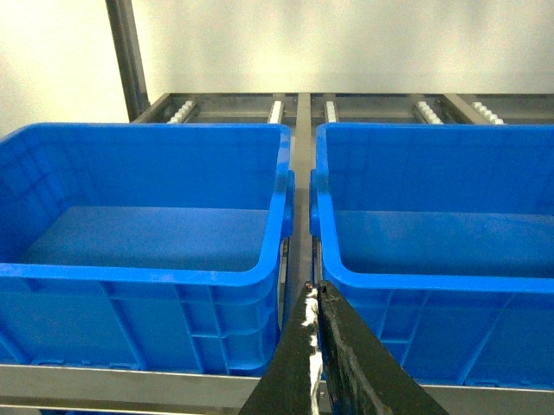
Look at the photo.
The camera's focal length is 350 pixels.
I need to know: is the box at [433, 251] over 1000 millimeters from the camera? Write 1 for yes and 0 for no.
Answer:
0
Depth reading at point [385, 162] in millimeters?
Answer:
545 millimeters.
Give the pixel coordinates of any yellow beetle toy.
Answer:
Yellow beetle toy not visible.
